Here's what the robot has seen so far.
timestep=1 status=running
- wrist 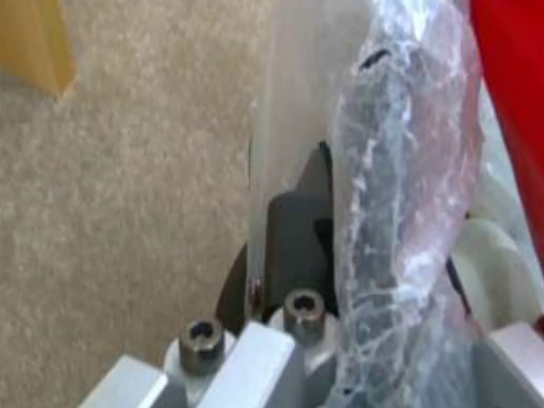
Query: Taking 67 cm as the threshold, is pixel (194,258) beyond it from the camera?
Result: no
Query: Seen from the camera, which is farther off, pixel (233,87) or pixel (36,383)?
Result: I think pixel (233,87).
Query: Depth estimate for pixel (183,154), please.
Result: 44.3 cm.
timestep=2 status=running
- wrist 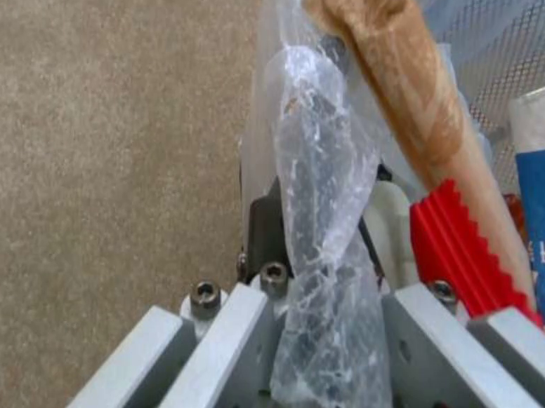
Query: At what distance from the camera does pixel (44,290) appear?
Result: 32.5 cm or so.
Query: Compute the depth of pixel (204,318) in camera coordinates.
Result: Pixel (204,318) sits about 9.1 cm away.
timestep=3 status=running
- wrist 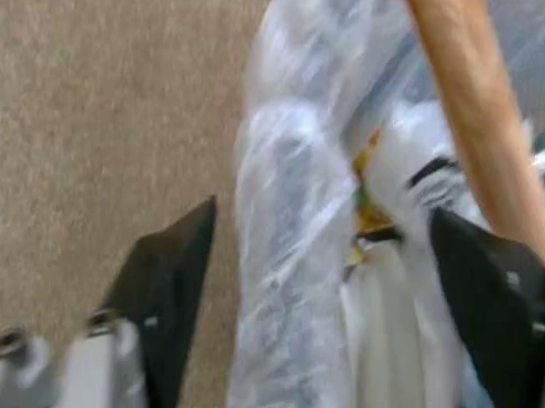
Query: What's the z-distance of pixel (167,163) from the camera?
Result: 38.7 cm from the camera.
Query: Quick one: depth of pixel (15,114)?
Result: Roughly 37.2 cm.
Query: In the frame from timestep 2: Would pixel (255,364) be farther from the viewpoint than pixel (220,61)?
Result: no
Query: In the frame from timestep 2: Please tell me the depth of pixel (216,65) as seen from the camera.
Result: It's 49.5 cm away.
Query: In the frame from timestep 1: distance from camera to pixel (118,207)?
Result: 41.5 cm, roughly.
